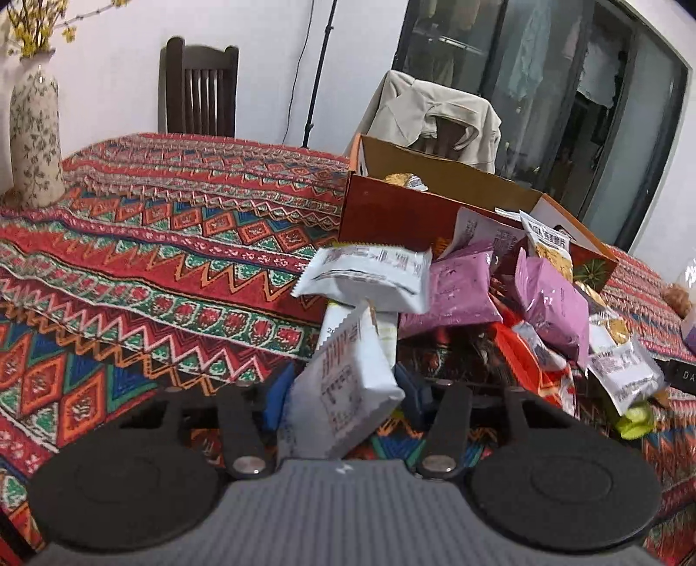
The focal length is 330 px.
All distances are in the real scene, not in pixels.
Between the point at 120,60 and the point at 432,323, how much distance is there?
2.336 ft

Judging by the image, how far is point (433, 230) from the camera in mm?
289

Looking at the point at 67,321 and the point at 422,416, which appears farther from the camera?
the point at 67,321

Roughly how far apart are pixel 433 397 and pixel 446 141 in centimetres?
124.4

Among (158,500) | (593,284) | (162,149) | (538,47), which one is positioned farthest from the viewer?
(538,47)

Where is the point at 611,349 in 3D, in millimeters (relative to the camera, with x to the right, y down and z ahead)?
(229, 50, 206)

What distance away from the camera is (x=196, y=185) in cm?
35.0

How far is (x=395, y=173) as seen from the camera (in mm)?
465

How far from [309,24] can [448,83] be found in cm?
94.4

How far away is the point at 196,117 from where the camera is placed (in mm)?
743

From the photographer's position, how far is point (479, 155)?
1.111m

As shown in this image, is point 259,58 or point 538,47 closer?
point 259,58

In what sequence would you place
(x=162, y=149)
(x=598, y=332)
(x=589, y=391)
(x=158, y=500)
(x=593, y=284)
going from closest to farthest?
(x=158, y=500), (x=589, y=391), (x=598, y=332), (x=593, y=284), (x=162, y=149)

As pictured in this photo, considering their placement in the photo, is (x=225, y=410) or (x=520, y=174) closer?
(x=225, y=410)

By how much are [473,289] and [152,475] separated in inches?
7.61

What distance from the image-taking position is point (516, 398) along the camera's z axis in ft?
0.275

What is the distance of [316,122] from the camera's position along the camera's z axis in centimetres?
158.3

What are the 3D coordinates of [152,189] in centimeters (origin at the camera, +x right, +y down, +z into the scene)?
(-22.9, -12.0, 32.3)

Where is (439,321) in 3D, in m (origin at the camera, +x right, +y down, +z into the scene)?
(0.057, 0.018, 0.190)

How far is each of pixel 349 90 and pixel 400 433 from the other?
1785mm

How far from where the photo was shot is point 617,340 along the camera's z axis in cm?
24.7

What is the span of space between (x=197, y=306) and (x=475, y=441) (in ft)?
0.618

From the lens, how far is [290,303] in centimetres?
22.1
